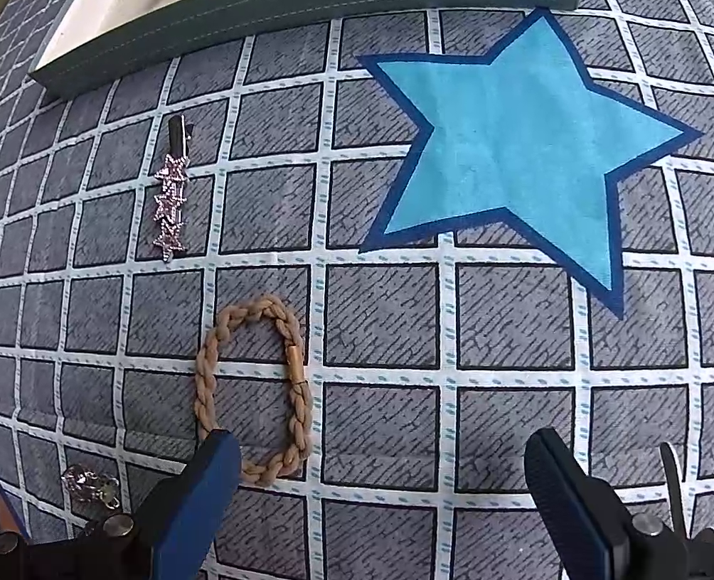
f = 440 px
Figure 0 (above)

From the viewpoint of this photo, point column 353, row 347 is 5.5 in away.
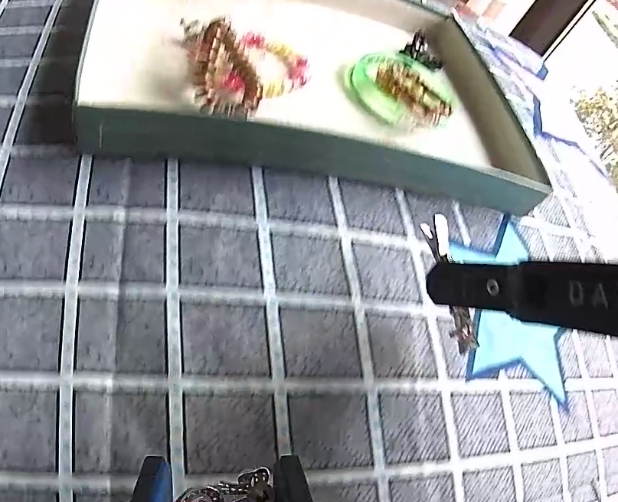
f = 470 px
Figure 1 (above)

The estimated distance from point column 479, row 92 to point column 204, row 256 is 11.1 in.
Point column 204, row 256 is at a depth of 8.1 in.
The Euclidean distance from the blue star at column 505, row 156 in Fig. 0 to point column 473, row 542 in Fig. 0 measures 5.1 in.
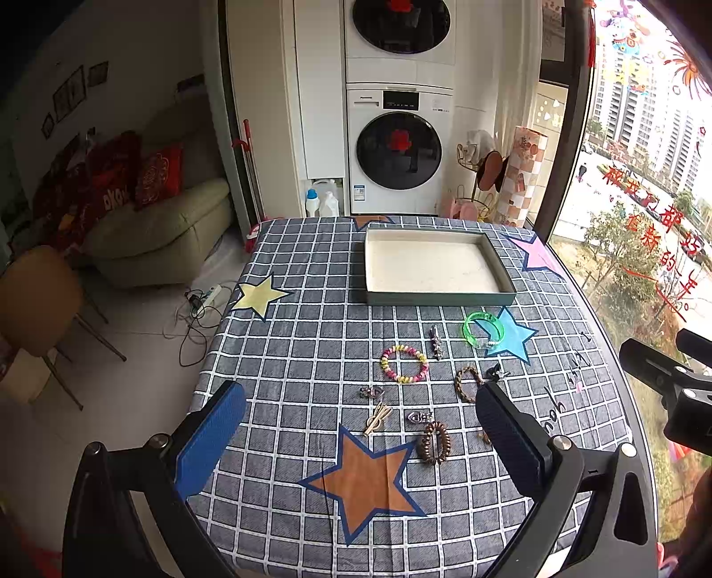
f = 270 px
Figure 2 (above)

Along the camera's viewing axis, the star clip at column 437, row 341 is 16.8 in out.
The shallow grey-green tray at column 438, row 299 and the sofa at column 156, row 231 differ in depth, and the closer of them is the shallow grey-green tray.
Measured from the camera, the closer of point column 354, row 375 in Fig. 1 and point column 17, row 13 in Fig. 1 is point column 354, row 375 in Fig. 1.
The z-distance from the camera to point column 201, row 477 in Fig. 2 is 2.7 in.
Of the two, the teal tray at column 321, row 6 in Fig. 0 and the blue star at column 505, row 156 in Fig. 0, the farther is the teal tray.
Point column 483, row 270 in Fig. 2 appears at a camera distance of 21.7 in.
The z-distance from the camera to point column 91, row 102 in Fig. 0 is 8.0 in.
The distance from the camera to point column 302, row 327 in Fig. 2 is 18.3 in.
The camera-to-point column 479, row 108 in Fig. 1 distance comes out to 14.2 in.
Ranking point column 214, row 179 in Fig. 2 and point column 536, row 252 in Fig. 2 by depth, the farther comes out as point column 214, row 179 in Fig. 2.
